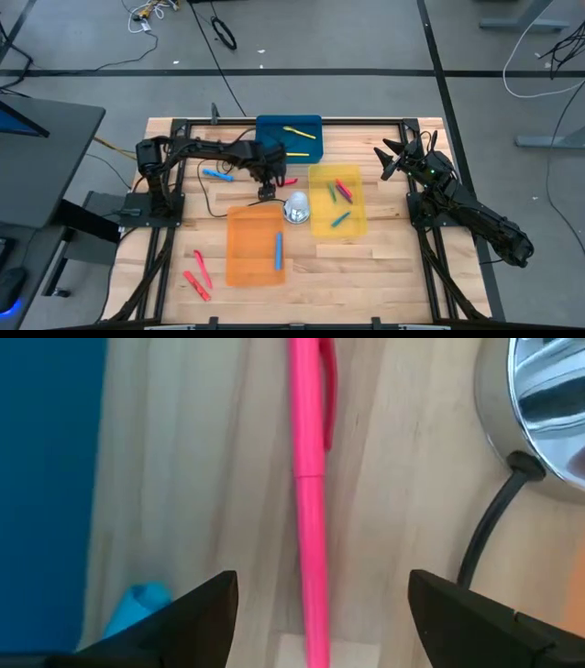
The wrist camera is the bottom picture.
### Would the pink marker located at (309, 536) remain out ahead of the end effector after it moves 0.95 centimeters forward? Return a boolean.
True

